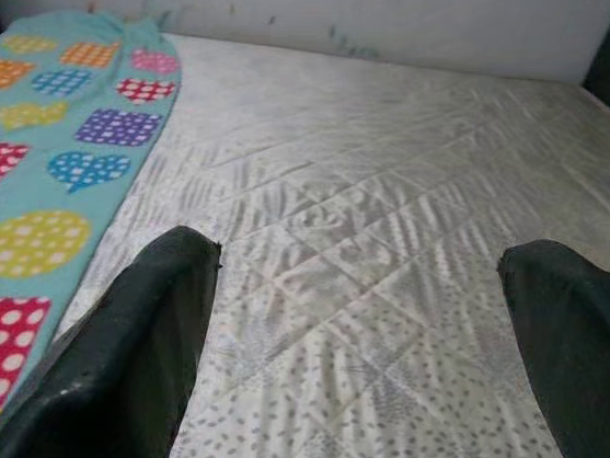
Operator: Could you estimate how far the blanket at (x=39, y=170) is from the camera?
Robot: 723 mm
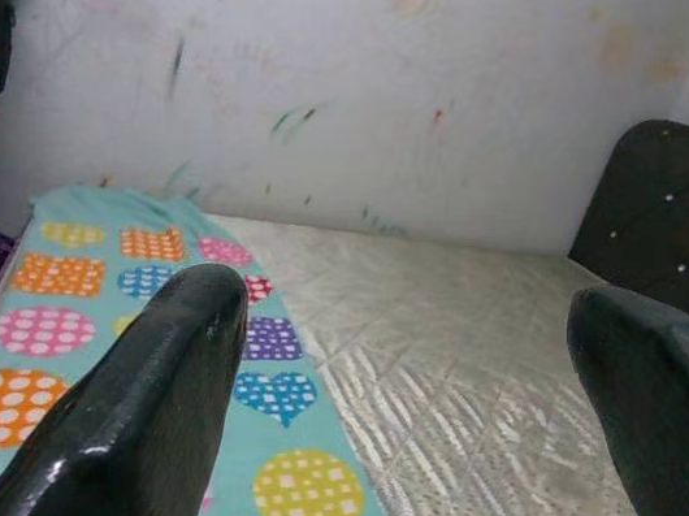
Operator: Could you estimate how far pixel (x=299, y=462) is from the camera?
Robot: 644 mm
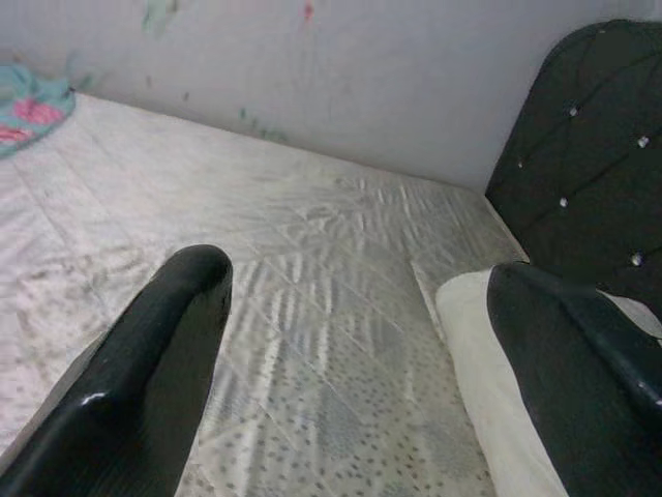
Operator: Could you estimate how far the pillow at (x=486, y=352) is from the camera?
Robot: 572 mm
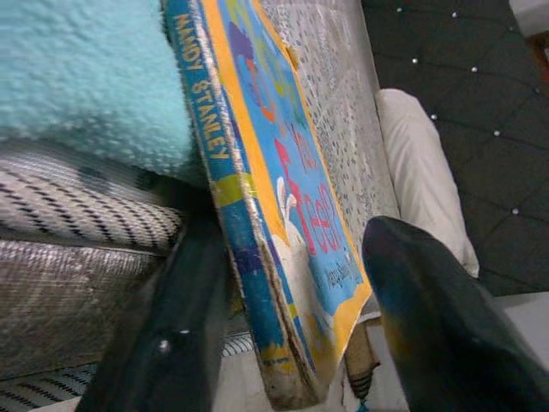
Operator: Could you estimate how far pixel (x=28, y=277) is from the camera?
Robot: 63 mm
